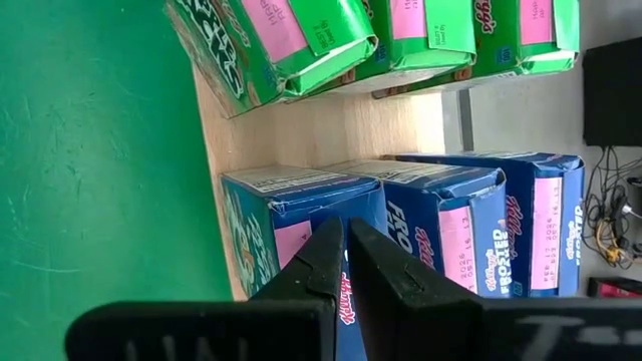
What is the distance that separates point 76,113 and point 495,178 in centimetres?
33.9

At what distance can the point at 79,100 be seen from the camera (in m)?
0.294

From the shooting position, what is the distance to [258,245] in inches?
5.55

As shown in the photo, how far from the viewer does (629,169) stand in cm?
226.3

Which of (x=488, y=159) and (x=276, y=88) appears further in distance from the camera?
(x=488, y=159)

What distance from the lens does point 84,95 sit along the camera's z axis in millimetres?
296

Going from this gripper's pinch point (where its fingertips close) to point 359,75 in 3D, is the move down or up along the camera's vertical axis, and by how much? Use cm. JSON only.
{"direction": "up", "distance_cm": 6.1}

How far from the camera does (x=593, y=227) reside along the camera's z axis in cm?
214.8

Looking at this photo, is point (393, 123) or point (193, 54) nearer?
point (193, 54)

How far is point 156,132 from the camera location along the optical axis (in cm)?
32.3

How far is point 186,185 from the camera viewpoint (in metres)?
0.338

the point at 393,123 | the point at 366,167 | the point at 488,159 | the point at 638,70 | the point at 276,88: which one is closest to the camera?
the point at 276,88

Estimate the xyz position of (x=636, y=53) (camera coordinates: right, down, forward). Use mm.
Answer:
(1705, -671, 1734)

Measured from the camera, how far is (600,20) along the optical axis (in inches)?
79.04

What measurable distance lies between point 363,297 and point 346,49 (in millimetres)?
74

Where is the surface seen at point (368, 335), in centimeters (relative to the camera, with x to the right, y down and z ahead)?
(1.2, 3.9, 8.0)

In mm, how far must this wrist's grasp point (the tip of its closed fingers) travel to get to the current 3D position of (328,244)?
27

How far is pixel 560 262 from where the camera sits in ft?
0.513

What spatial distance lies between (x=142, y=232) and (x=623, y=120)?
8.039 ft

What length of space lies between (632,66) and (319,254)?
247.0cm

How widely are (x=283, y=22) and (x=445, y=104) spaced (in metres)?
1.613

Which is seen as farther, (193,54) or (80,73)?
(80,73)

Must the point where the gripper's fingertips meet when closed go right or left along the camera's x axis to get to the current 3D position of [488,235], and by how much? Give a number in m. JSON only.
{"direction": "right", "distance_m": 0.060}

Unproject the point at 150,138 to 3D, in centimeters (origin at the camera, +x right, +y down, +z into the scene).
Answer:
(-16.5, -4.0, 32.1)

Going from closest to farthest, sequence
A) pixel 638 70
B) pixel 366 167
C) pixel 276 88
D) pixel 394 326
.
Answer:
pixel 394 326 < pixel 276 88 < pixel 366 167 < pixel 638 70

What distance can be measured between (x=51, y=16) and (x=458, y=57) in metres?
0.340

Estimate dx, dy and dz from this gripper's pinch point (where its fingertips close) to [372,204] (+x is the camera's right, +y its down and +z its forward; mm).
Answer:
(11, -8, 23)
